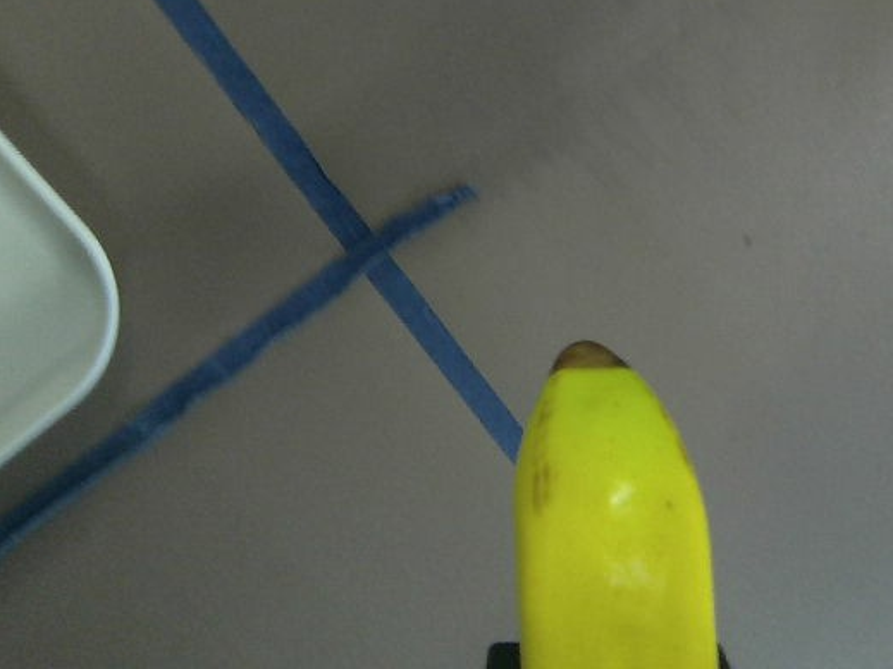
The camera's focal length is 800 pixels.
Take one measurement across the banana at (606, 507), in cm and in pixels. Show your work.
Real size ≈ 2.9 cm
Endpoints: (515, 511), (702, 503)
Size in the image = √((702 − 515)² + (511 − 503)²) = 187 px
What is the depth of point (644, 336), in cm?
29.7
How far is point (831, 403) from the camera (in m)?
0.331
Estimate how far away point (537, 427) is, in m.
0.131
